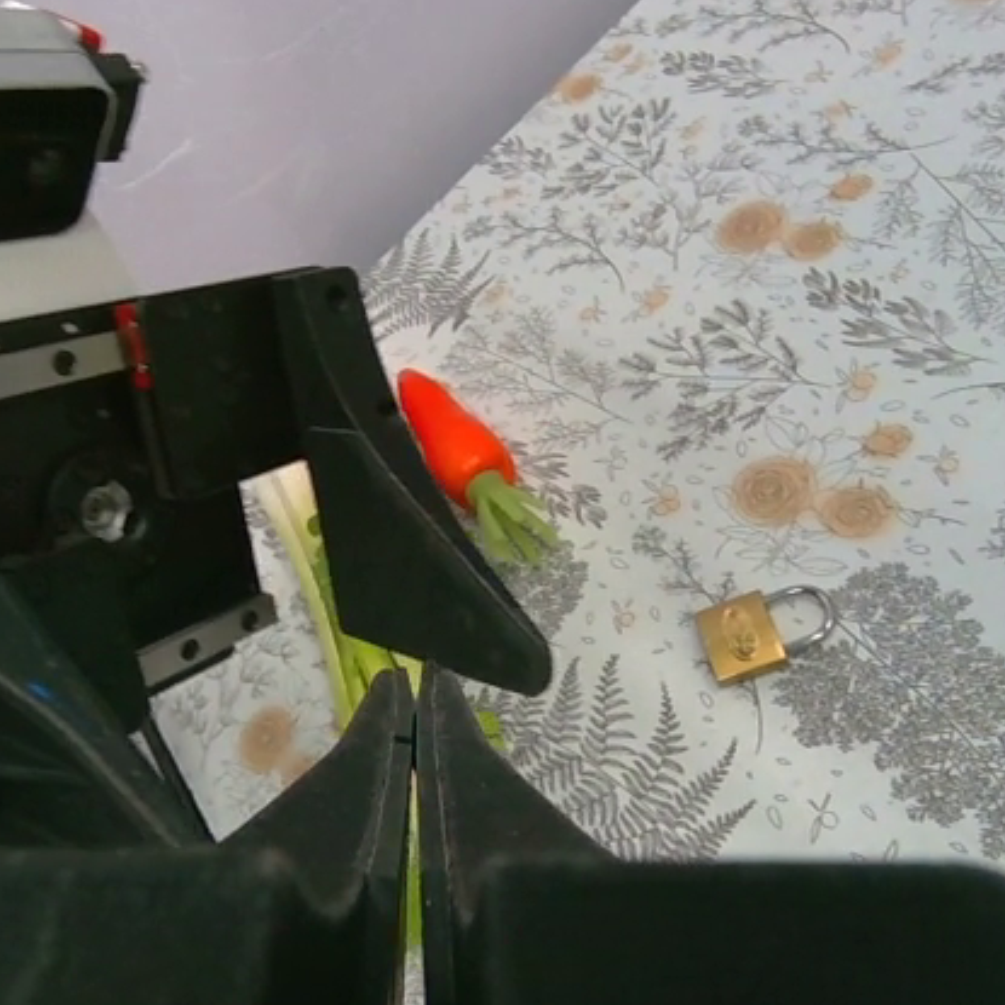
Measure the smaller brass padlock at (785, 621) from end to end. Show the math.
Actual span ≈ 5.9 cm
Edge pixels: (705, 651), (832, 604)
Apparent span = √((832 - 705)² + (651 - 604)²) = 135 px
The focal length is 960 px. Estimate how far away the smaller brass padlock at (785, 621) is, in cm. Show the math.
Distance = focal length · actual span / apparent span = 960 · 5.9 / 135 = 42.0 cm
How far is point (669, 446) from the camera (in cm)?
50.1
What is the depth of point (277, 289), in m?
0.240
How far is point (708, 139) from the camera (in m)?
0.598
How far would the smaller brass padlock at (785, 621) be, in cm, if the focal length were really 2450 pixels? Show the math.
Distance = focal length · actual span / apparent span = 2450 · 5.9 / 135 = 107.1 cm
